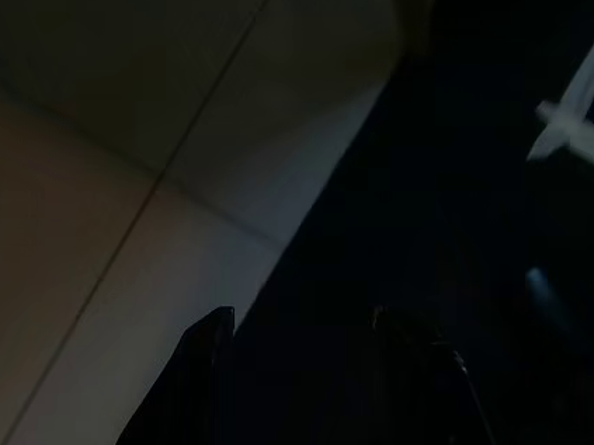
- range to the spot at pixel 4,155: 77cm.
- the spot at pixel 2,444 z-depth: 69cm.
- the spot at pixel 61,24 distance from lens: 80cm.
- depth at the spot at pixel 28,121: 78cm.
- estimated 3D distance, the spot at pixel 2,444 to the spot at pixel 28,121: 43cm.
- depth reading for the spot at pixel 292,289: 69cm.
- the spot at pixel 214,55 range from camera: 76cm.
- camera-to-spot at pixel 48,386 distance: 70cm.
